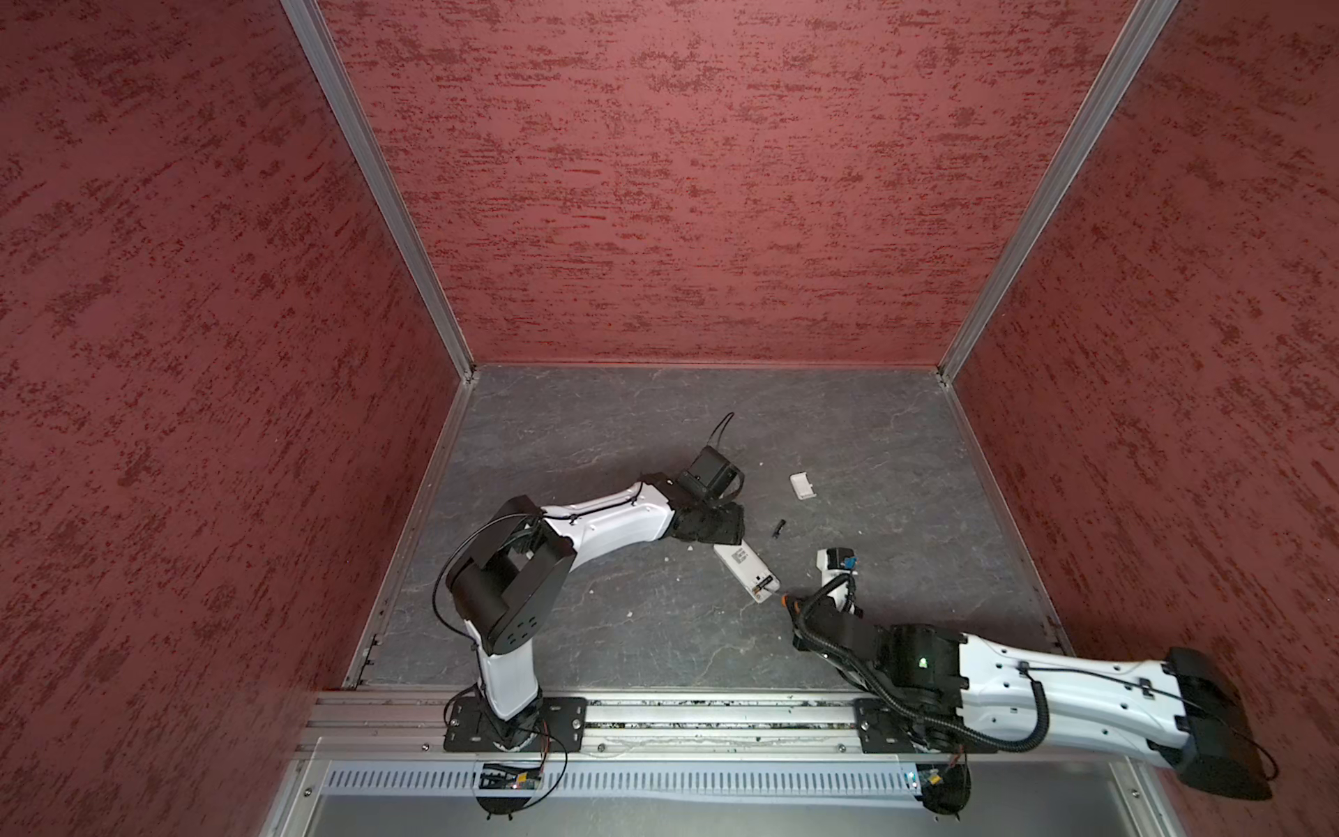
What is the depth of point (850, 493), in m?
1.017
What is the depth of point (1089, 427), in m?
0.845
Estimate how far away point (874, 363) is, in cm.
127.4
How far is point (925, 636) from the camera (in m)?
0.579
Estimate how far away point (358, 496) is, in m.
0.867
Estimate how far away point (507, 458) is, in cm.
106.8
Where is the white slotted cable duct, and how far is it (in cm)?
(895, 776), 71.9 cm
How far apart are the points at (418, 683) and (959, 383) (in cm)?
129.6
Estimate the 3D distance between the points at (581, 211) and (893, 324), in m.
0.738
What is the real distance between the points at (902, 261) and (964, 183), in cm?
17.7
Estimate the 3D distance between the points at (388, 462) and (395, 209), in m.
0.472
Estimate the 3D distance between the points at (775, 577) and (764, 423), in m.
0.362
